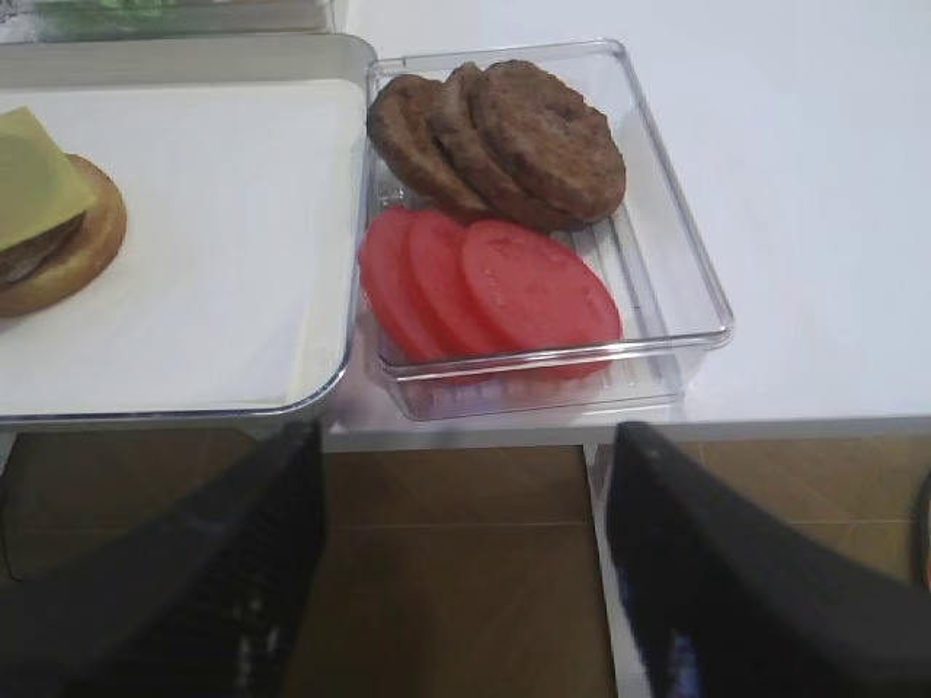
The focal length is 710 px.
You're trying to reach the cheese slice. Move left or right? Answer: left
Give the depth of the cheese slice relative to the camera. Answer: ~0.321m
